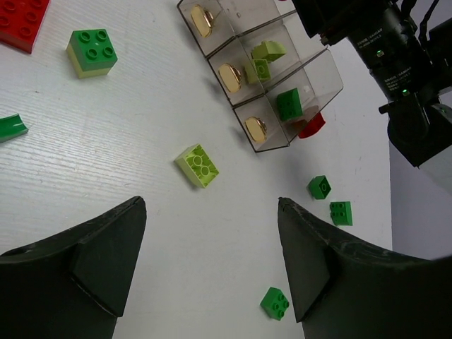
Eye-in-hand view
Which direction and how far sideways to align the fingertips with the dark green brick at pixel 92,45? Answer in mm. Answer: 118mm left
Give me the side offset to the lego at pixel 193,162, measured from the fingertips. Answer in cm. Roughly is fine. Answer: 3cm left
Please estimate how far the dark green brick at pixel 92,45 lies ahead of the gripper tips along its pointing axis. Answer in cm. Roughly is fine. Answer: 18cm
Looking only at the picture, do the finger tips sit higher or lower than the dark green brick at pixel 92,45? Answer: lower
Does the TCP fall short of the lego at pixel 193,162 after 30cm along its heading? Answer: no
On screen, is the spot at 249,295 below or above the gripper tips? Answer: below
